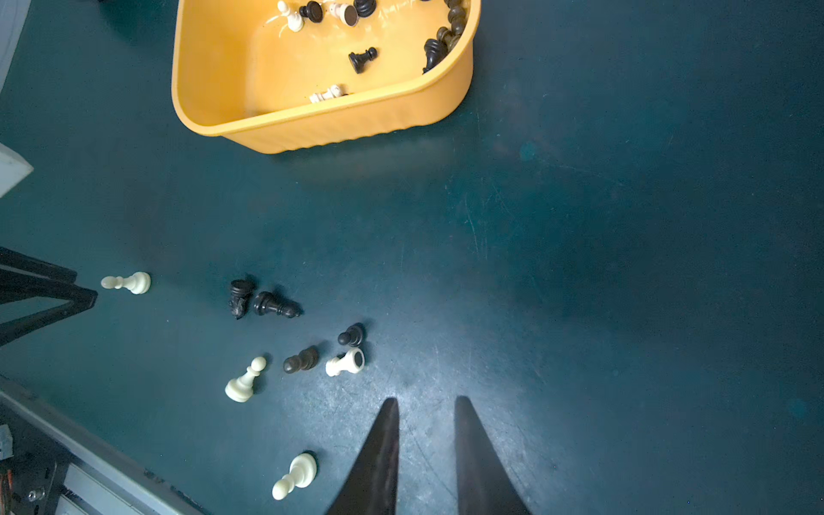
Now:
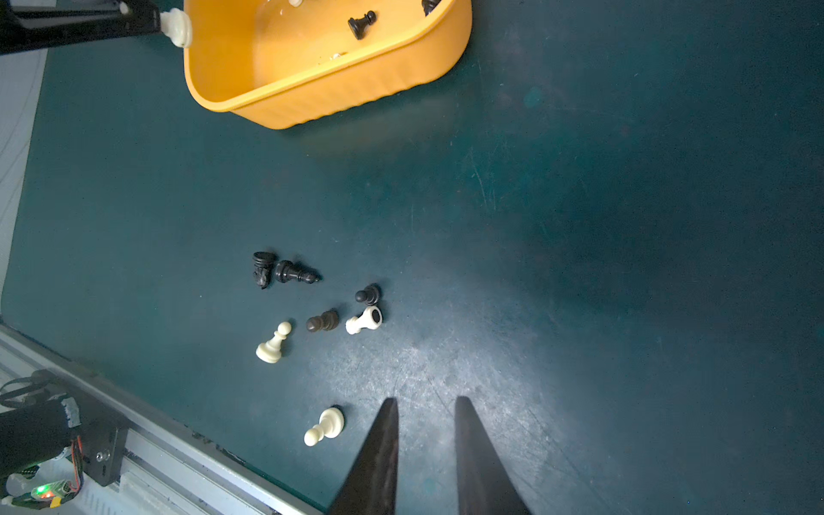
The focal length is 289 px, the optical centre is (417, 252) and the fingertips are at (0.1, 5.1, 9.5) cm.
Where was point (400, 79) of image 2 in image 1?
[399, 120]
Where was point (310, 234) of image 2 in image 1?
[294, 266]
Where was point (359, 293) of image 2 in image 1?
[342, 335]
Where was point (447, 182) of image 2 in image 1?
[440, 225]
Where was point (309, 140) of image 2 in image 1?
[299, 167]
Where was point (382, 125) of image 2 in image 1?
[377, 161]
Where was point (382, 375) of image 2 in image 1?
[360, 421]
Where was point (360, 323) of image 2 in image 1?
[341, 365]
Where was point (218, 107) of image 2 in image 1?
[206, 132]
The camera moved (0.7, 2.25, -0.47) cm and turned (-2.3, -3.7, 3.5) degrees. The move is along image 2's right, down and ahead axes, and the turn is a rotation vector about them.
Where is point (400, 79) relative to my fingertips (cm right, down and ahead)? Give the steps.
Same point in image 1: (399, 120)
Lens distortion: small, but non-square pixels can throw off triangulation
Depth ≈ 22.1 cm
Right of the camera ≈ -1.3 cm
Down from the camera ≈ -12.4 cm
From the fingertips = (right, down, depth) - fingertips = (-1.3, -12.4, 22.1) - (0.1, 5.1, 9.5) = (-1.4, -17.5, 12.6) cm
Between the fingers? no
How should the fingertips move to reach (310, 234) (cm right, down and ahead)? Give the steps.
Same point in image 1: (294, 266)
Lens distortion: small, but non-square pixels can throw off triangulation
Depth ≈ 27.7 cm
Right of the camera = (x - centre x) * depth / focal length = (310 - 417) * 27.7 / 289 = -10.3 cm
Down from the camera = (y - centre y) * depth / focal length = (234 - 252) * 27.7 / 289 = -1.7 cm
From the fingertips = (right, down, depth) - fingertips = (-10.3, -1.7, 27.7) - (0.1, 5.1, 9.5) = (-10.4, -6.8, 18.2) cm
Between the fingers? no
